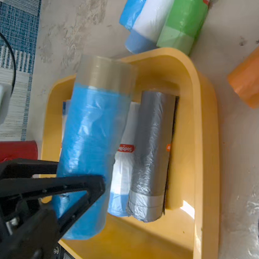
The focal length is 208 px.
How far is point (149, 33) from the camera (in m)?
0.298
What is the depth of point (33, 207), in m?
0.164
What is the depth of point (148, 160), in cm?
25.8
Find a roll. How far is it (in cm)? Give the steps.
Location: (91, 135)
Edges: (62, 143), (115, 154)
Size in the image = sqrt((115 - 62)^2 + (154 - 143)^2) = 54 px
Physical size: about 4.8 cm
Depth = focal length * physical size / size in the image = 208 * 4.8 / 54 = 18.5 cm
